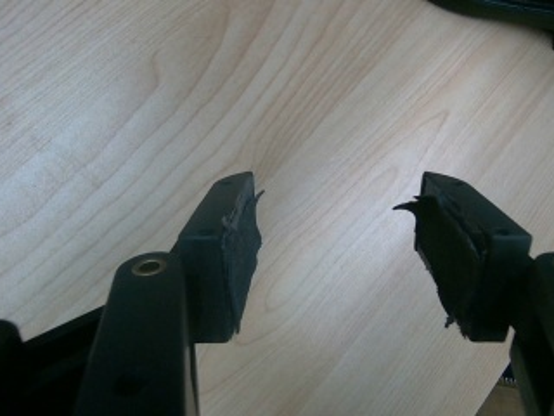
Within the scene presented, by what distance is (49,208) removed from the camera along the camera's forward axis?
7.22 inches

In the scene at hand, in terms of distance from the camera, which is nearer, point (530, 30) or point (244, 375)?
point (244, 375)

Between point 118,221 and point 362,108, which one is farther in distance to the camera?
point 362,108

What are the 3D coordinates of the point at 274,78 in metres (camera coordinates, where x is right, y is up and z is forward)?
(-0.001, 0.069, 0.202)

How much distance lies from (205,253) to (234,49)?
0.153 metres

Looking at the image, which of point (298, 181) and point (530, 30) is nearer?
point (298, 181)

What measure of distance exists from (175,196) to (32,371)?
12.8 centimetres

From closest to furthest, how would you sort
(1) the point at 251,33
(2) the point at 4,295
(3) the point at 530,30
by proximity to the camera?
(2) the point at 4,295 < (1) the point at 251,33 < (3) the point at 530,30

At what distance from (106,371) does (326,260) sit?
0.151 m

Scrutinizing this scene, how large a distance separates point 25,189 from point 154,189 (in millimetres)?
56

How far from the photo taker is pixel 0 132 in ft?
0.603

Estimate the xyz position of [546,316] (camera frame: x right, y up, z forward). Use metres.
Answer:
(0.047, -0.019, 0.061)

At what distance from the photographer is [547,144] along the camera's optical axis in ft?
0.731

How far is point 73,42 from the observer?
191 millimetres

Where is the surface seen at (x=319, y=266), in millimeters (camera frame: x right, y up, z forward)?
(23, -30, 197)

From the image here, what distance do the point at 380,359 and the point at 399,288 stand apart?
0.039m

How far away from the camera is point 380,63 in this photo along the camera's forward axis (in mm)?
211

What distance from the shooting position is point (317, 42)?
207mm

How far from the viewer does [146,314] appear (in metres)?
0.065

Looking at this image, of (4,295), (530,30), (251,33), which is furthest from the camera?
(530,30)

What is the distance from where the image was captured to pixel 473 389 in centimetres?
20.2

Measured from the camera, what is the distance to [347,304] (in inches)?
7.74

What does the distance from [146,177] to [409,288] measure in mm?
150
